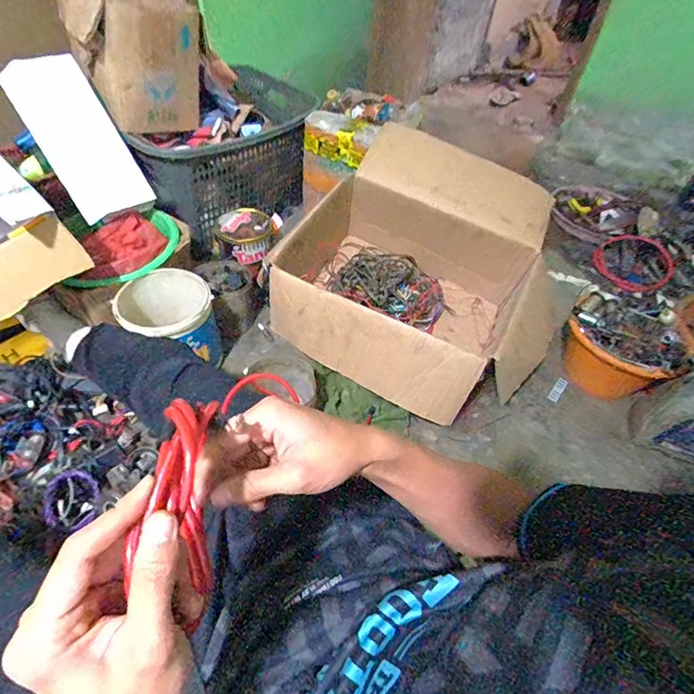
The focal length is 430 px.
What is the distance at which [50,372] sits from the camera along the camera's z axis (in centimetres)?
86.8

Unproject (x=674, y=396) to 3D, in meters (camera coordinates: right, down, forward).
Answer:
(0.653, 0.098, 0.850)

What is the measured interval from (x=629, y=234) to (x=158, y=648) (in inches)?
58.24

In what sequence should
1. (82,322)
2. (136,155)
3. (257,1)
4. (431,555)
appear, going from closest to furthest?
1. (431,555)
2. (82,322)
3. (136,155)
4. (257,1)

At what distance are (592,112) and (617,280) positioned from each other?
25.34 inches

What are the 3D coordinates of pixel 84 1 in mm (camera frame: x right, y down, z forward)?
(-531, -700, 864)

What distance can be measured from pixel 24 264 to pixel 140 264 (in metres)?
0.214

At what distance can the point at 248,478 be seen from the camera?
294 mm

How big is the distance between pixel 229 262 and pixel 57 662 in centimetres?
95.0

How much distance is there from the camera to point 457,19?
216.4 centimetres

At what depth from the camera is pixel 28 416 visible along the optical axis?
79.2 centimetres

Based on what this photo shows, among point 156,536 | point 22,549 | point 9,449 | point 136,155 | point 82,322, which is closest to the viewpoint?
point 156,536

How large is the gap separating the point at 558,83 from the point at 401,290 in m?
2.053

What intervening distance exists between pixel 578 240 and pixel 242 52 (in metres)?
1.244

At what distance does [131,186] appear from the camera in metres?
0.970

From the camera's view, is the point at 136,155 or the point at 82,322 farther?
the point at 136,155

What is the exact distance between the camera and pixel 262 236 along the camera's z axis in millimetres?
1092

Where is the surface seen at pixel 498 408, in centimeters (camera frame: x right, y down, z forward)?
(32.9, 13.3, 92.3)

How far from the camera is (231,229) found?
1.102 m

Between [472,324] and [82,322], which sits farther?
[472,324]

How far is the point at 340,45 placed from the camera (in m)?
1.193

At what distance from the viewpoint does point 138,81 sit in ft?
3.096

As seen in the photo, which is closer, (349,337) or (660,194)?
(349,337)
